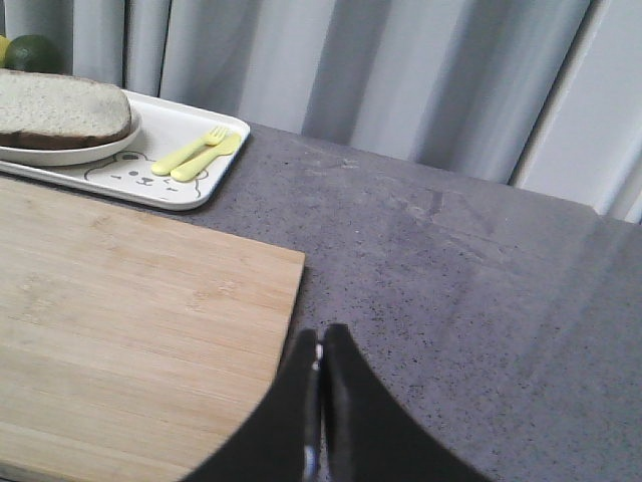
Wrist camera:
Estimate the camera's range to the surface at [526, 372]. A rough figure will do.
Approximately 390 mm.
Work out how far the surface at [81, 329] is from the camera's viewpoint. A rough figure will do.
Approximately 311 mm.
Let me know whether the surface at [532, 92] is farther from the camera than 300 mm.
Yes.
